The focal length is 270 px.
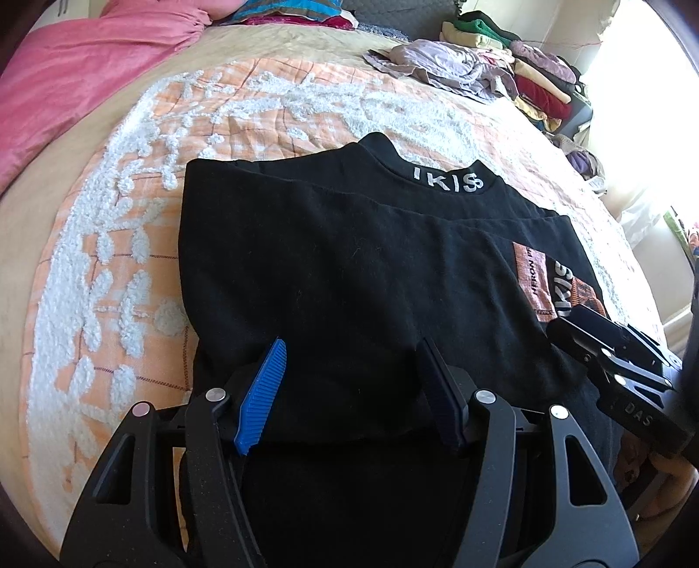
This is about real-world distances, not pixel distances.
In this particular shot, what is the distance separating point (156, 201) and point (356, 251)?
15.4 centimetres

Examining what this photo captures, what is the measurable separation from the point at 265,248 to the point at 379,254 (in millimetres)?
60

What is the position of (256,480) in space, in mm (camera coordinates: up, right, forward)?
(-82, -38, 82)

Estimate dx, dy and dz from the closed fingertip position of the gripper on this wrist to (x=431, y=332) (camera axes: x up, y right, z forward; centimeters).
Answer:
(0.7, 4.2, 0.1)

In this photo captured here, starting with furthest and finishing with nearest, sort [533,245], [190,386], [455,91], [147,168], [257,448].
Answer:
[455,91]
[533,245]
[147,168]
[190,386]
[257,448]

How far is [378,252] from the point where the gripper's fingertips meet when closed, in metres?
0.054

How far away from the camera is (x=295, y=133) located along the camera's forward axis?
0.235 m

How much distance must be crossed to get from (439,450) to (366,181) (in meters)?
0.181

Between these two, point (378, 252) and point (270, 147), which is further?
point (270, 147)

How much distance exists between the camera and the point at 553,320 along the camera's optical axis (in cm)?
14.4

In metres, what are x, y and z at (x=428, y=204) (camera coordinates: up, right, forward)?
(0.059, 0.063, 0.201)

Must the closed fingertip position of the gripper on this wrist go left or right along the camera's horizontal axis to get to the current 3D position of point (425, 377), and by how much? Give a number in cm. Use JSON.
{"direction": "right", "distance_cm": 3.1}

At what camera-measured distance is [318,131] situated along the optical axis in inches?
9.68

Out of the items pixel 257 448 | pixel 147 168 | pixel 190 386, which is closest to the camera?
pixel 257 448

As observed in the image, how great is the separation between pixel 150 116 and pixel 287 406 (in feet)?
1.185

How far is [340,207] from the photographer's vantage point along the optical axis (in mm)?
155

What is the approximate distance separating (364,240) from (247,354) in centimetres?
8.4

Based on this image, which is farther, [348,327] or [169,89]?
[169,89]

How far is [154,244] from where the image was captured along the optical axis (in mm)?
141

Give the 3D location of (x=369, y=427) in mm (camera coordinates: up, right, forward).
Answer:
(-62, 8, 99)

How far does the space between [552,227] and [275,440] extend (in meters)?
0.318

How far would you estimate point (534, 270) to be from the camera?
18.5 centimetres

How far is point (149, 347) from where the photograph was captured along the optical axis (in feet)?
0.368

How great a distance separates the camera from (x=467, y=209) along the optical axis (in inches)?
8.37

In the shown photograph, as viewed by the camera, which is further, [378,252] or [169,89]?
[169,89]

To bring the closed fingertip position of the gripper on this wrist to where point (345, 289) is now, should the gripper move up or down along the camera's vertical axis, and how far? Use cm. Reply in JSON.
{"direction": "up", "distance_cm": 2.9}

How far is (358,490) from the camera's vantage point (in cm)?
9.1
